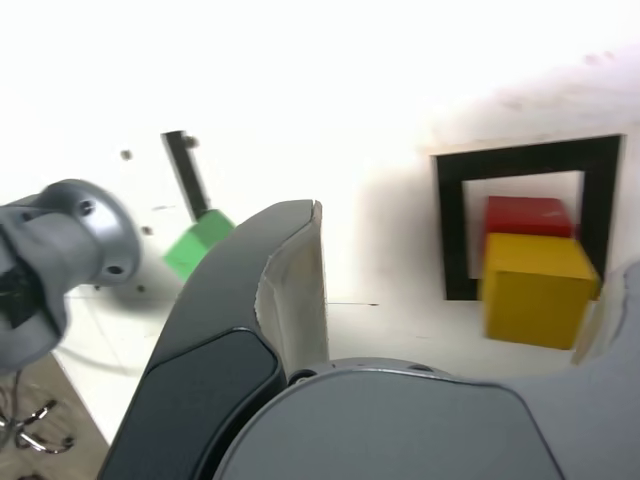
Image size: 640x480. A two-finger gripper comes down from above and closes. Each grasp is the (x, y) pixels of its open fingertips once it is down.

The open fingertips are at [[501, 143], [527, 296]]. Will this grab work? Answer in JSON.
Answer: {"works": false, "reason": "finger_hits_object"}

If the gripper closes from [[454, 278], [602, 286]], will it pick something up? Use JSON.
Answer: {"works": true}

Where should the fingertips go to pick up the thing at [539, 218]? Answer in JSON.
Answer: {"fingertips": [[462, 267], [598, 278]]}

